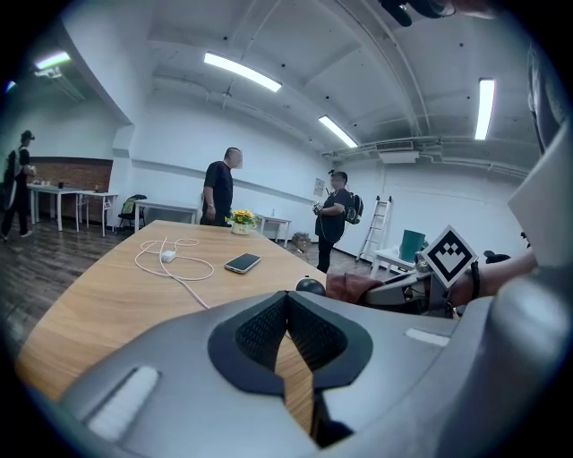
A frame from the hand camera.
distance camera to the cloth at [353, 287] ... 0.22 meters
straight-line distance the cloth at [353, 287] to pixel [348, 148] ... 4.40 meters
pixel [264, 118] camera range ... 2.77 meters
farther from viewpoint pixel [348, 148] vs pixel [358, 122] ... pixel [348, 148]
